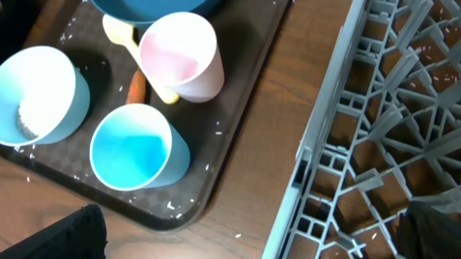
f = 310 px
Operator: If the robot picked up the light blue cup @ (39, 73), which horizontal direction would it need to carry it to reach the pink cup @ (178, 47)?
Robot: right
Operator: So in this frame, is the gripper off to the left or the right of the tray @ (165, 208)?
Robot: right
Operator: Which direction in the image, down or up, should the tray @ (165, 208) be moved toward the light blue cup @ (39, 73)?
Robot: up
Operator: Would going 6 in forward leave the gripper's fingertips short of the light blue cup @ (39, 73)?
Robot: Yes.
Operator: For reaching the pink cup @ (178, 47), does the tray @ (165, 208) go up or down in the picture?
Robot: up
